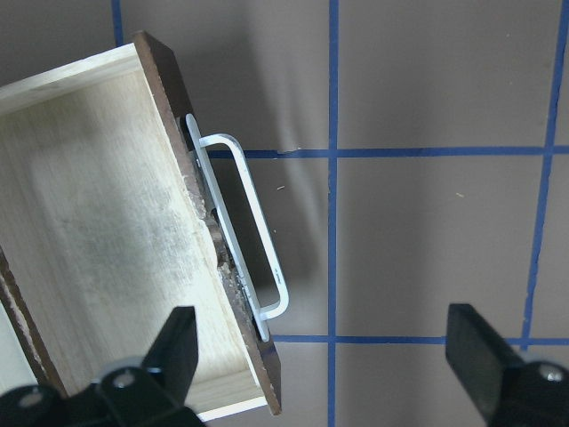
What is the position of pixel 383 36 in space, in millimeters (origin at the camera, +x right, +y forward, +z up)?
(97, 439, 186)

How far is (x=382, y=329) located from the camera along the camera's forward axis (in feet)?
1.705

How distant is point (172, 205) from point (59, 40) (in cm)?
25.2

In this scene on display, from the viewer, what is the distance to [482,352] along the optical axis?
0.382ft

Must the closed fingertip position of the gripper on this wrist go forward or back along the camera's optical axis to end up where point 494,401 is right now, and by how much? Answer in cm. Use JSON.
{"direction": "back", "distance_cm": 5.5}

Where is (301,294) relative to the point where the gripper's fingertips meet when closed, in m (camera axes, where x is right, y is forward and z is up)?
(0.001, 0.357, -0.064)

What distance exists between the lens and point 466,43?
43.4cm

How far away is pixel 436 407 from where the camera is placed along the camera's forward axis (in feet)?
1.777

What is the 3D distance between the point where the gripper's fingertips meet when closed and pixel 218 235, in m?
0.192

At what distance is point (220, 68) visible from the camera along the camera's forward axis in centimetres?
45.7

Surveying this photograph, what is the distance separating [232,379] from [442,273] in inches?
10.63

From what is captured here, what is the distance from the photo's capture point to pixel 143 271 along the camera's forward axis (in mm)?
393

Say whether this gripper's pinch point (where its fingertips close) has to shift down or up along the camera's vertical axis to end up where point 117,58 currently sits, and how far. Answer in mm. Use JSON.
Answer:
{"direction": "up", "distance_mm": 159}

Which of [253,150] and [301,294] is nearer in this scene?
[253,150]

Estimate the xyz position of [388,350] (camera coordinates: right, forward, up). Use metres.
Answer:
(0.122, 0.526, -0.175)

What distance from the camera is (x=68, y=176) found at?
1.233 feet

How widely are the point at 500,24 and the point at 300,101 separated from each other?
0.727ft

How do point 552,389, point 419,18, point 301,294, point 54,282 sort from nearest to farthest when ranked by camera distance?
1. point 552,389
2. point 54,282
3. point 419,18
4. point 301,294

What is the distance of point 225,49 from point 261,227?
0.219m

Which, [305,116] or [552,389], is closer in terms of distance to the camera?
[552,389]

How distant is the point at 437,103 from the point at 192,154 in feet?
0.923

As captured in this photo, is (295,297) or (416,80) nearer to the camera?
(416,80)

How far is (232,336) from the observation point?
1.333ft

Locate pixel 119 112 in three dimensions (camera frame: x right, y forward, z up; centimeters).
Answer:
(-15.0, 36.2, 8.7)

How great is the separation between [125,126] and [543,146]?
43.1cm

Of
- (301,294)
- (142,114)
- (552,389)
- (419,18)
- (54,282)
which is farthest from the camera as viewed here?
(301,294)

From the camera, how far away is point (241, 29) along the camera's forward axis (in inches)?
17.58
